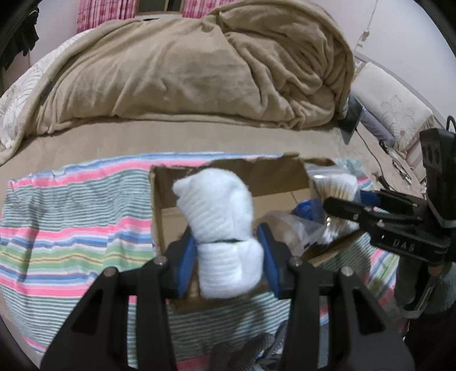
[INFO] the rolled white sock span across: 0.036 metres
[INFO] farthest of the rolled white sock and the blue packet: the blue packet
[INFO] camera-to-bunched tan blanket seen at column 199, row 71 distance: 0.303 metres
